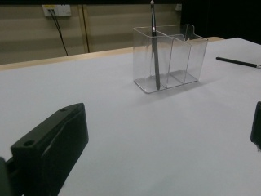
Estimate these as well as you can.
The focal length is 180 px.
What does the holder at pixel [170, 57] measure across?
Approx. 13cm.
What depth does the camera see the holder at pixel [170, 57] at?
Approx. 29cm.
